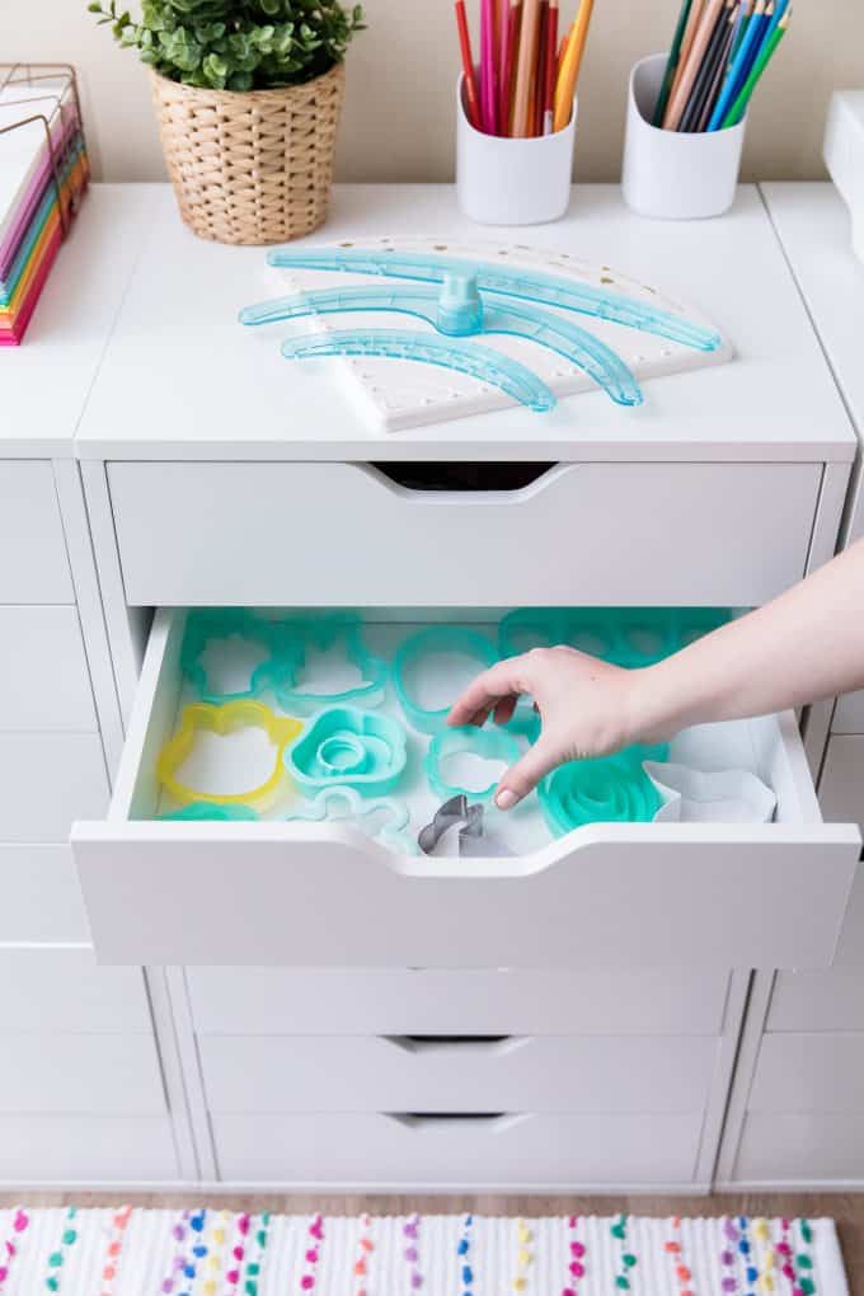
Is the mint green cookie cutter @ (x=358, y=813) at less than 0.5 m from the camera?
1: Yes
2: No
2

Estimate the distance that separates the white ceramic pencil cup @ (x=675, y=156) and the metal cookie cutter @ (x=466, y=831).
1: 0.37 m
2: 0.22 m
1

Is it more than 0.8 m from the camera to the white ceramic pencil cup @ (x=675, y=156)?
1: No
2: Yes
2

